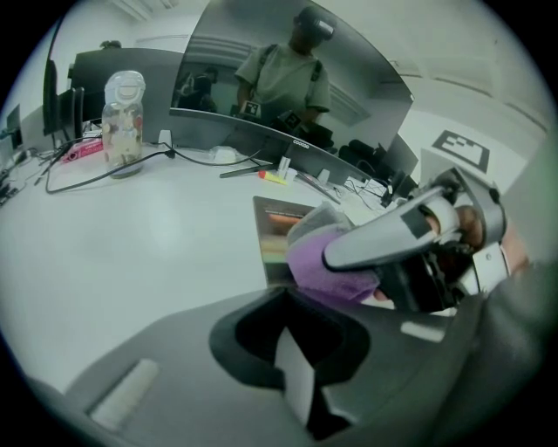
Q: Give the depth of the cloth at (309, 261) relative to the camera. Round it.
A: Roughly 4 inches.
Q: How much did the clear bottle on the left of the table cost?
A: The photo can't show what the bottle cost.
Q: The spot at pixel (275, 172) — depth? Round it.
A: The depth is 15 inches.
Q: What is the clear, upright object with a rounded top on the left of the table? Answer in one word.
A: Bottle
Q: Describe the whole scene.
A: A wide-angle view shows a white table in a bright room, with a large dark screen at the back reflecting a person wearing a headset. A clear bottle stands on the left, with cables and small items scattered along the back. On the right, a gripper holds a purple and grey cloth over a flat object on the table.
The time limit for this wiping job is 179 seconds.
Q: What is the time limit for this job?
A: The time limit is 179 seconds.
